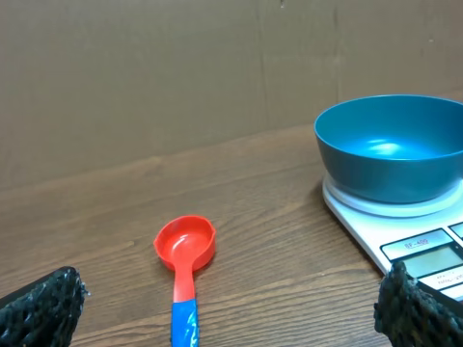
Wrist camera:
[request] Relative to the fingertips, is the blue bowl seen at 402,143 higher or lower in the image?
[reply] higher
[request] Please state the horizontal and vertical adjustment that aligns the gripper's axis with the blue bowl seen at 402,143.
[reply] right by 213 mm, then down by 67 mm
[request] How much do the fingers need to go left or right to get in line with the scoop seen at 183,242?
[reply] left by 58 mm
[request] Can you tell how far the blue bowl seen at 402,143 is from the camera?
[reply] approximately 398 mm
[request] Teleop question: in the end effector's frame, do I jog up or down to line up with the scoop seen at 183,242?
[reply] down
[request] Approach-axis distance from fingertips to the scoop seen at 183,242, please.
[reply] approximately 213 mm
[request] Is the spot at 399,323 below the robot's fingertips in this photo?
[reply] yes
